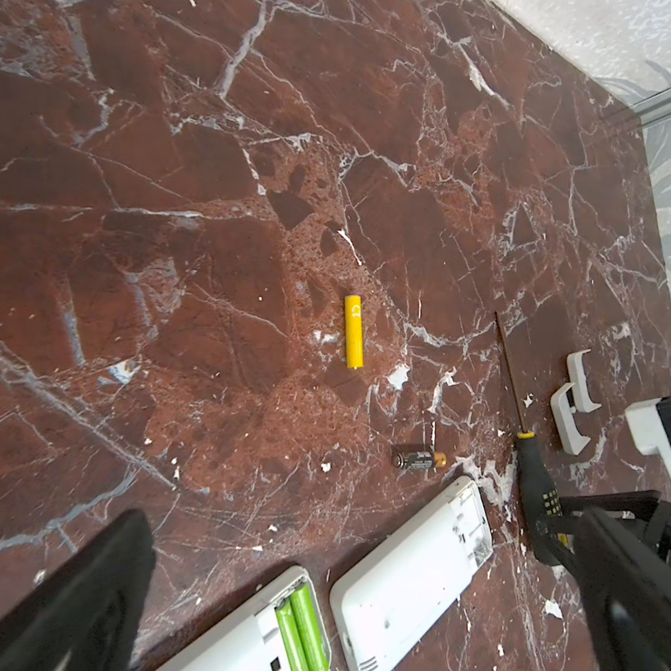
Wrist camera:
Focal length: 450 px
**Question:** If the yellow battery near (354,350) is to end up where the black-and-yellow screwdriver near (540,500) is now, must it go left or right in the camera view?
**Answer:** right

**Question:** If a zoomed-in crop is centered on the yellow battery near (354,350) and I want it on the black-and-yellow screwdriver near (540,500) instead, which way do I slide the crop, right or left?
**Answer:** right

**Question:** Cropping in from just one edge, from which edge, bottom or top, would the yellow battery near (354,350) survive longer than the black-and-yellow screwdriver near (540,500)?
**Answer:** bottom

